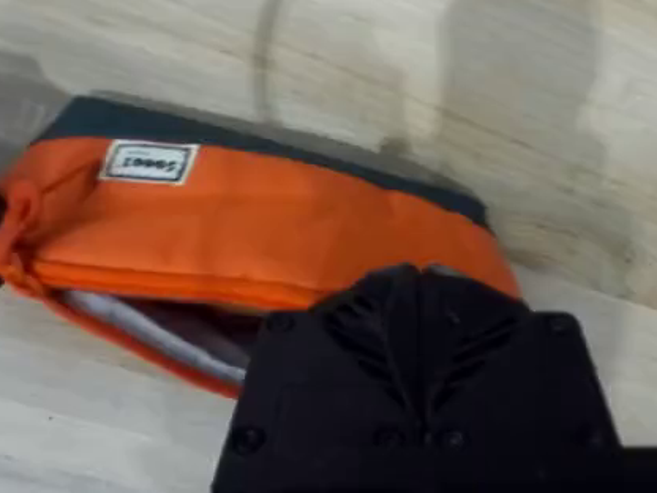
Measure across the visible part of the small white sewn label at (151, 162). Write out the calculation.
True size ≈ 3.6 cm
Endpoints: (106, 159), (191, 165)
Size in the image = √((191 − 106)² + (165 − 159)²) = 85 px
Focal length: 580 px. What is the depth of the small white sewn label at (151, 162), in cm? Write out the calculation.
Distance = focal length × true size ÷ size in the image = 580 × 3.6 ÷ 85 = 24.6 cm
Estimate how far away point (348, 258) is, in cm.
22.2
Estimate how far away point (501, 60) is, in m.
0.266
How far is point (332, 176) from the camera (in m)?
0.248
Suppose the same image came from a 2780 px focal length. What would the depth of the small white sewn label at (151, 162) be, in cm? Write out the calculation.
Distance = focal length × true size ÷ size in the image = 2780 × 3.6 ÷ 85 = 117.7 cm
